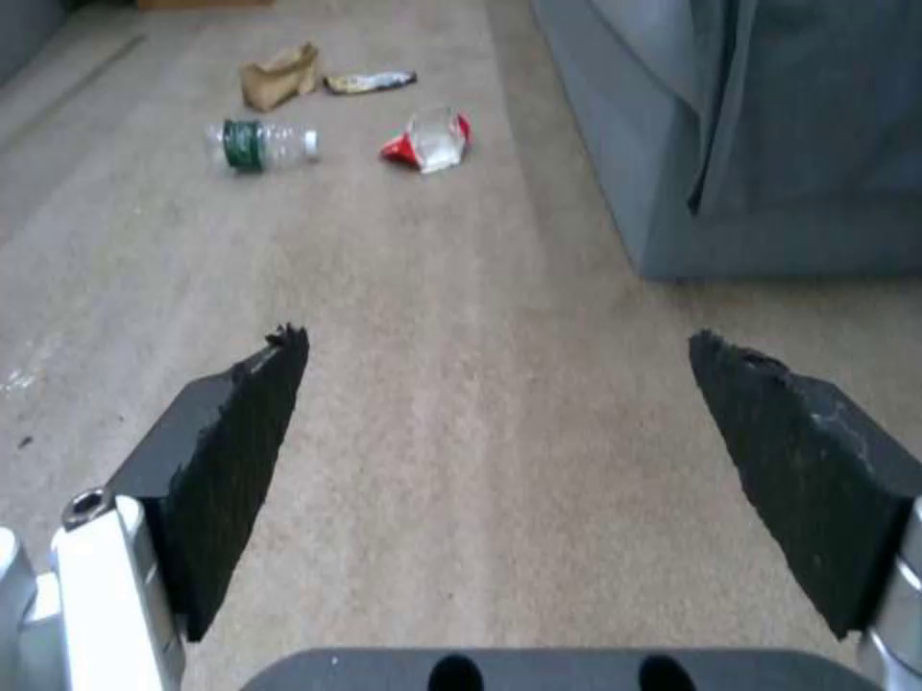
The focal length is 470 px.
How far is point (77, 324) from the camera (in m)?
0.573
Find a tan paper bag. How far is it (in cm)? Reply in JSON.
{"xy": [279, 77], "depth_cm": 97.3}
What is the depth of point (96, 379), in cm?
51.7
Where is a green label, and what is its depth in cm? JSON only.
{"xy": [259, 147], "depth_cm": 77.2}
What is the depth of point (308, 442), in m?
0.459
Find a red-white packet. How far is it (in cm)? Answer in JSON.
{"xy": [429, 143], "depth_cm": 78.1}
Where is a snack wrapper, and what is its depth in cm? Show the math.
Position in the image: (371, 81)
Edge pixels: (324, 86), (417, 80)
Size in pixels = sqrt((417 - 324)^2 + (86 - 80)^2) = 93 px
True size ≈ 20.1 cm
Distance = focal length * true size / size in pixels = 470 * 20.1 / 93 = 101.6 cm
